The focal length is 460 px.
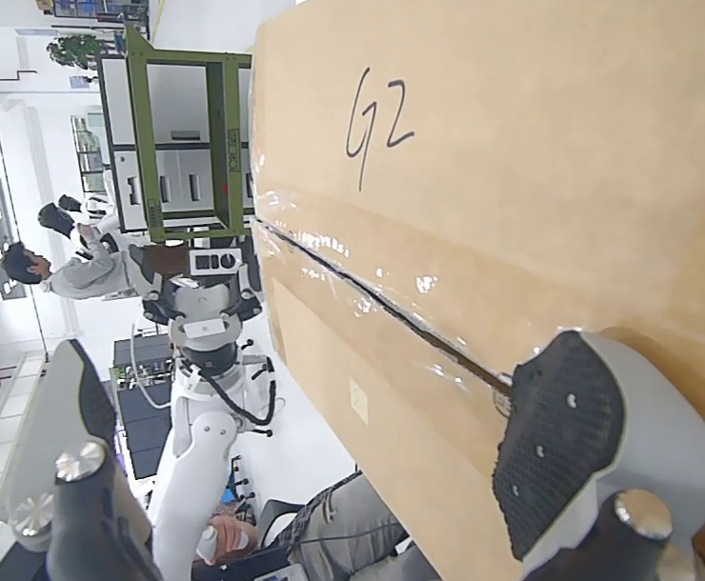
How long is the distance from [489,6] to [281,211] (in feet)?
0.606

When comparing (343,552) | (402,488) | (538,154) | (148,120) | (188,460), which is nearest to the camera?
(538,154)

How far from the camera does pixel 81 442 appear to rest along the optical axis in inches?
3.22

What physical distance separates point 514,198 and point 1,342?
7448mm

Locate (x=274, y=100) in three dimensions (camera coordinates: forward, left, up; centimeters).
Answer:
(26.7, 4.7, 10.9)

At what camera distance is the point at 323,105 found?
0.215 meters

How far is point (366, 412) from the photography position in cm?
23.0

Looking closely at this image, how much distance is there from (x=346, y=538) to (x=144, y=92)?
1.492 metres

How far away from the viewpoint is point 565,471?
0.255ft

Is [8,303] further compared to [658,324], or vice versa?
[8,303]

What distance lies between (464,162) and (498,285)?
0.126 feet

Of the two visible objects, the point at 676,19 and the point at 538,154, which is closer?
the point at 676,19

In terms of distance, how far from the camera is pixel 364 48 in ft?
0.582

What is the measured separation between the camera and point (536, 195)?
0.114 m

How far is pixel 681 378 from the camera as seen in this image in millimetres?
88

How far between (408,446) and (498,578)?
0.201 ft

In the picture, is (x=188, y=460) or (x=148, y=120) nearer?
(x=188, y=460)

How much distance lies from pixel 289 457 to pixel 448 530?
10.080ft

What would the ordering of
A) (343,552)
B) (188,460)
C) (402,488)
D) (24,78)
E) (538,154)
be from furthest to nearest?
(24,78) → (343,552) → (188,460) → (402,488) → (538,154)

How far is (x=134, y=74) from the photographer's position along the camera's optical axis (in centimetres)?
146.4

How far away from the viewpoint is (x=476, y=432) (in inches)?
5.63

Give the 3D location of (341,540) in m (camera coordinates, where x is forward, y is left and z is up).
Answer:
(0.919, 0.028, -0.531)

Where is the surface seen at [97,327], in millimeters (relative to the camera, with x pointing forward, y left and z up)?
(5563, 3287, -481)
